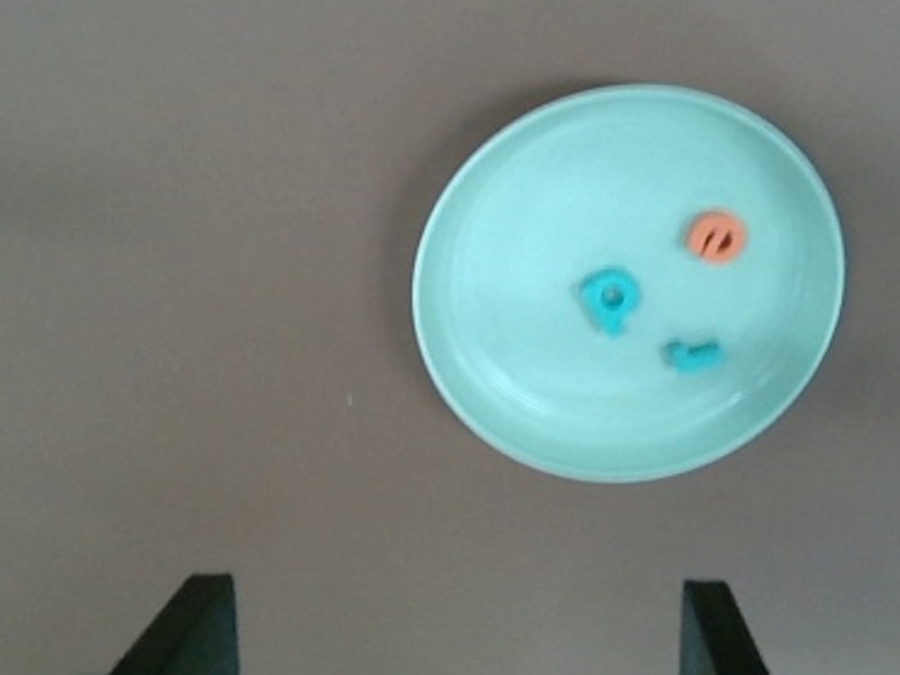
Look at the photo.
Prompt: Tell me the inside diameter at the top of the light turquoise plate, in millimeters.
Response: 189 millimetres

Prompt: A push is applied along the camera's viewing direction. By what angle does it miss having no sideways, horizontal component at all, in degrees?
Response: 27°

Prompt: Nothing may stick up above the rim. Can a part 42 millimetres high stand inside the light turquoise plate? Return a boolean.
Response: False

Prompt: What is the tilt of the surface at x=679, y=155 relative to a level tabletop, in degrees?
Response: 5°

